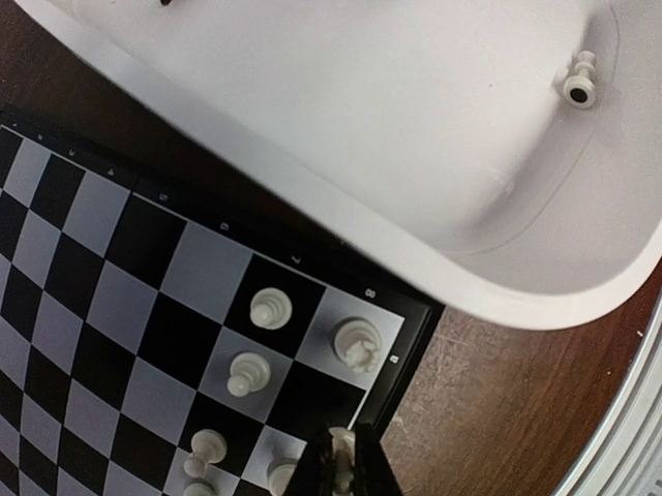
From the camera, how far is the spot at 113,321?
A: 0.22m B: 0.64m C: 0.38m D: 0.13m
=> D
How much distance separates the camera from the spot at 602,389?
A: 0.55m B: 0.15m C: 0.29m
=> B
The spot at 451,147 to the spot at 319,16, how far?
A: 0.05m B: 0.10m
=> B
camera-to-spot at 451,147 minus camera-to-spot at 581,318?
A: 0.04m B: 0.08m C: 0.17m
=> B
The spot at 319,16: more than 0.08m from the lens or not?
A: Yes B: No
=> A
